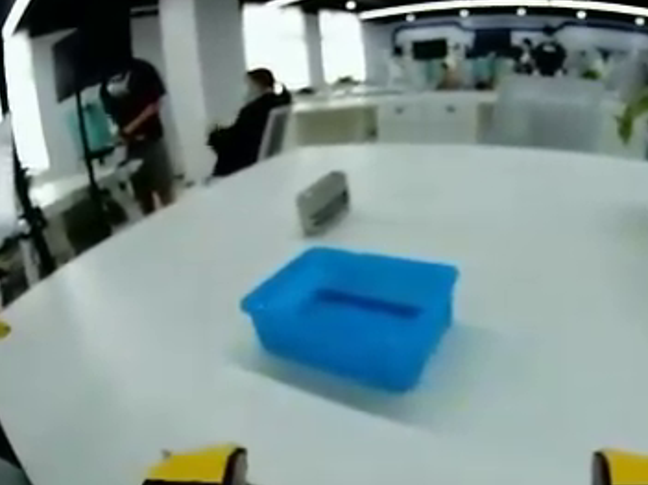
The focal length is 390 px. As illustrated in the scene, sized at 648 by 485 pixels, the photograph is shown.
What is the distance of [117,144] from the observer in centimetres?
169.0

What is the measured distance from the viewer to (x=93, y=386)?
1.171 ft

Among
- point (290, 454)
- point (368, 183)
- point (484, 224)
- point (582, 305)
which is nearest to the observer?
point (290, 454)

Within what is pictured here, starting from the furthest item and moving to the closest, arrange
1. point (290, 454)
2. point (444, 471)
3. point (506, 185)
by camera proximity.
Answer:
1. point (506, 185)
2. point (290, 454)
3. point (444, 471)

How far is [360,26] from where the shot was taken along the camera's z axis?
5289 mm

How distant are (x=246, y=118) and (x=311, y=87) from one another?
4.004 meters

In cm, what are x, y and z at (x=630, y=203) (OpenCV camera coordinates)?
(52.5, -7.7, 52.7)

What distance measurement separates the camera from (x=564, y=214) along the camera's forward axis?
53.0 centimetres

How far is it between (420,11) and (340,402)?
5.829m

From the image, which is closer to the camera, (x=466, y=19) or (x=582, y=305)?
(x=582, y=305)

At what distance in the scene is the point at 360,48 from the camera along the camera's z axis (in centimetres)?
538.2

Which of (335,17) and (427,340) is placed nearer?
(427,340)

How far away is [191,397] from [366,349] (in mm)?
170

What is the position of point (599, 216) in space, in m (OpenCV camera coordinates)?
(0.427, -0.047, 0.506)

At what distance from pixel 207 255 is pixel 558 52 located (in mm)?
5165

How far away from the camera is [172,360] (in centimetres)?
38.0

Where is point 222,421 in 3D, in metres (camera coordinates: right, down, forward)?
(-0.090, 0.143, 0.294)

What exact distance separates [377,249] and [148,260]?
40.2 centimetres

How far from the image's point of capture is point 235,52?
3864 mm

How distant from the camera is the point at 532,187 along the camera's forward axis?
659 millimetres

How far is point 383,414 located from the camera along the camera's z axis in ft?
0.897

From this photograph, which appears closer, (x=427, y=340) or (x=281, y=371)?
(x=427, y=340)

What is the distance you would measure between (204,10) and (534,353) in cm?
418.0
